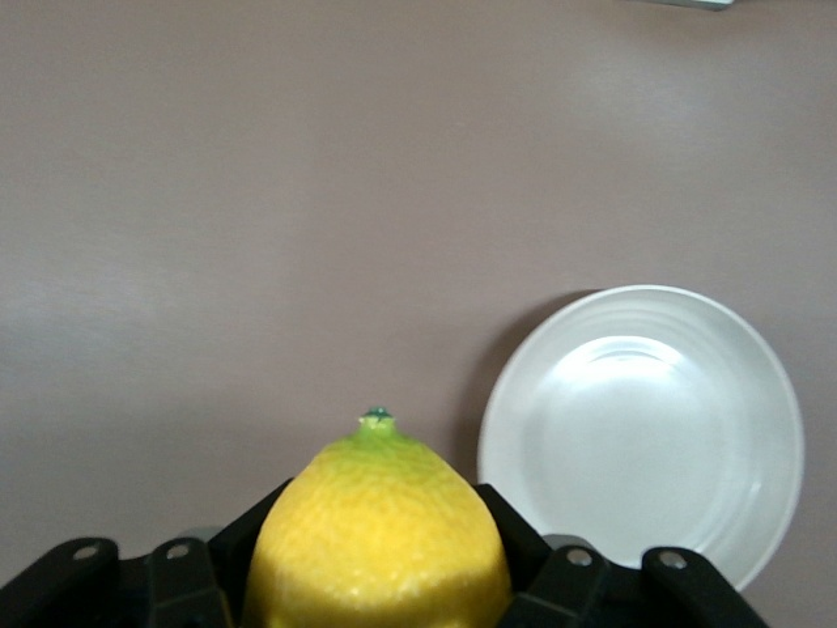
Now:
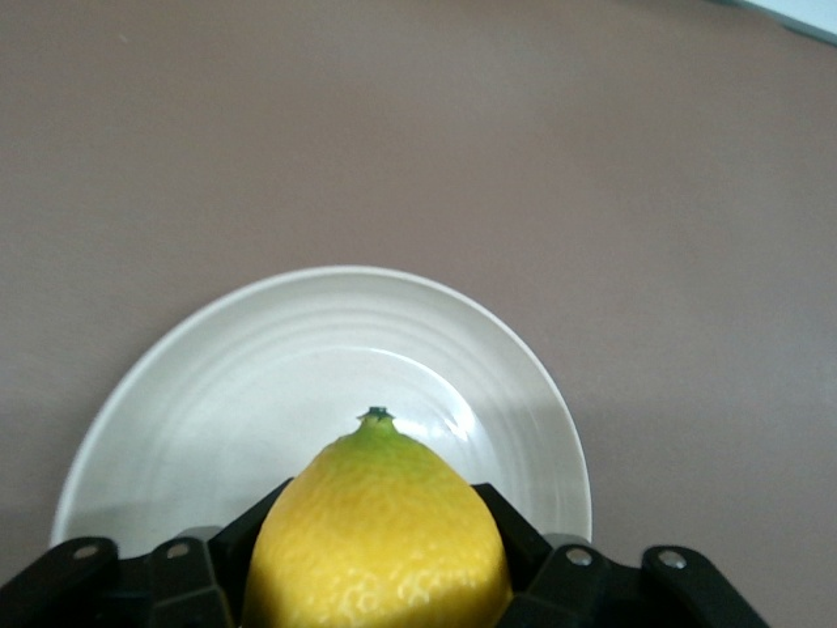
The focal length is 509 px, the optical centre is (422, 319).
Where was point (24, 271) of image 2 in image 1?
[425, 296]
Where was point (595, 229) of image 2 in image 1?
[807, 227]
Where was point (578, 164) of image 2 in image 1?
[795, 170]
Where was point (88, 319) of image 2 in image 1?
[462, 324]
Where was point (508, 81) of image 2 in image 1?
[735, 106]
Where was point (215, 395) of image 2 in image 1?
[545, 372]
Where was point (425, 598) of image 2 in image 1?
moved
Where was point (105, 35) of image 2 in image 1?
[451, 125]
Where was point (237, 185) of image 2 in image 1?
[541, 223]
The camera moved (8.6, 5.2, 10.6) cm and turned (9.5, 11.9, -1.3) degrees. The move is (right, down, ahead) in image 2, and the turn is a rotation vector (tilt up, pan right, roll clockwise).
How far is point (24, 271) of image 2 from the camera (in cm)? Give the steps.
Match in image 1: (425, 296)
Lens distortion: small
With the camera's turn undone = (425, 296) rotated by (-9.5, -11.9, 1.3) degrees = (317, 380)
Disparity in x = 317 − 24 = 293 px
Pixels from centre = 317 − 422 = -105 px
Depth = (focal length × move right − pixels from centre × move ahead) ÷ disparity = (509 × 8.6 − (-105) × 10.6) ÷ 293 = (4377.4 − (-1113)) ÷ 293 = 5490.4 ÷ 293 = 18.7 cm
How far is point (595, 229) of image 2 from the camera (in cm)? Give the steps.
Match in image 1: (807, 227)
Lens distortion: small
With the camera's turn undone = (807, 227) rotated by (-9.5, -11.9, 1.3) degrees = (659, 325)
Disparity in y = 325 − 229 = 96 px
Pixels from centre = 325 − 319 = 6 px
Depth = (focal length × move down − pixels from centre × move ahead) ÷ disparity = (509 × 5.2 − 6 × 10.6) ÷ 96 = (2646.8 − 63.6) ÷ 96 = 2583.2 ÷ 96 = 26.9 cm
